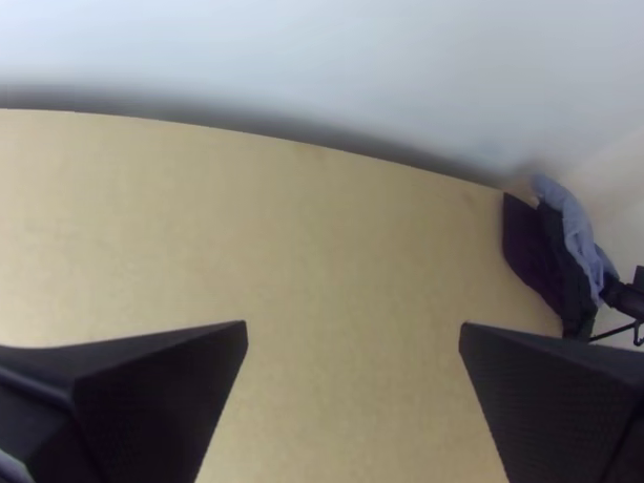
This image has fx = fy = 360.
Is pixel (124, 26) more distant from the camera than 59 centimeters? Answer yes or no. no
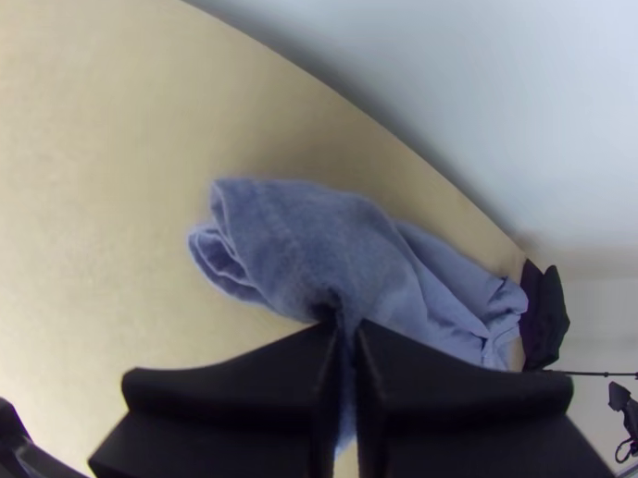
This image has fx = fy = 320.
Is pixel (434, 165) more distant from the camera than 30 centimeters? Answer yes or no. yes
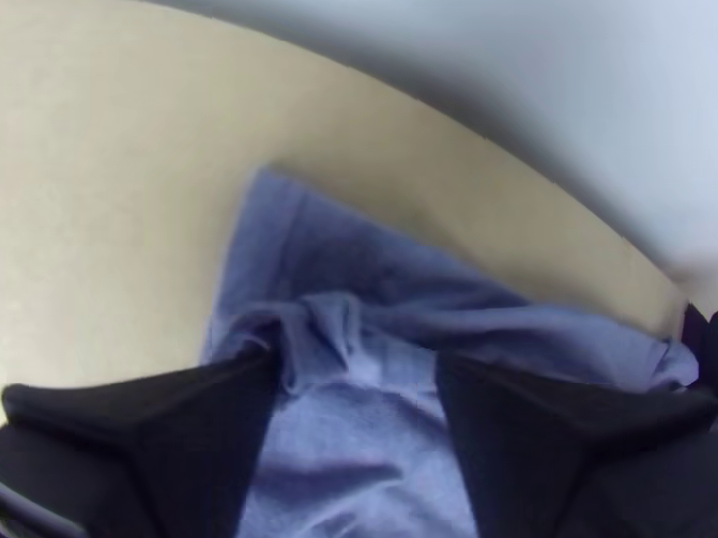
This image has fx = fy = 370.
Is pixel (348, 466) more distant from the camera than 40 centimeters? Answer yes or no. no
